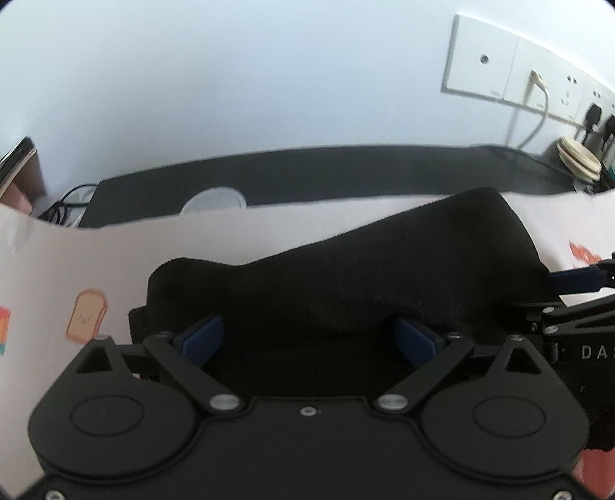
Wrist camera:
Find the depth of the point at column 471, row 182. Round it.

~10 in

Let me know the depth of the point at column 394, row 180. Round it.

~10 in

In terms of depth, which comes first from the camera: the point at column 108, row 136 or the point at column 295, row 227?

The point at column 295, row 227

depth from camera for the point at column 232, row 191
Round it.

~9 in

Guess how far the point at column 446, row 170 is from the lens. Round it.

~10 in

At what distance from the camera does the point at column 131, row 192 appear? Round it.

~10 in

